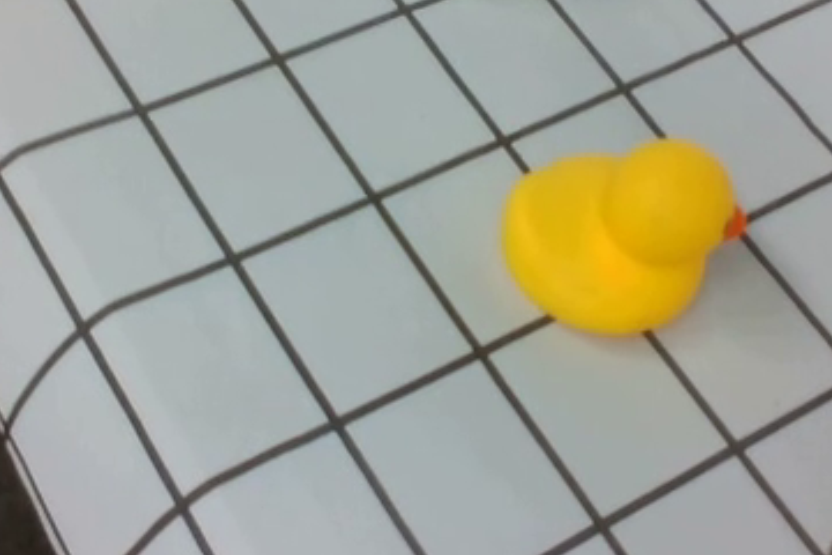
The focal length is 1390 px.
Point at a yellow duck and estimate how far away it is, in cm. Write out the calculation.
Location: (611, 237)
Edge pixels: (609, 155), (644, 329)
Apparent span = sqrt((644 - 609)^2 + (329 - 155)^2) = 177 px
Actual span: about 4.4 cm
Distance from the camera = focal length * actual span / apparent span = 1390 * 4.4 / 177 = 34.6 cm
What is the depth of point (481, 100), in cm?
37.8
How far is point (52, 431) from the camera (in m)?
0.326
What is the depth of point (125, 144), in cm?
35.3
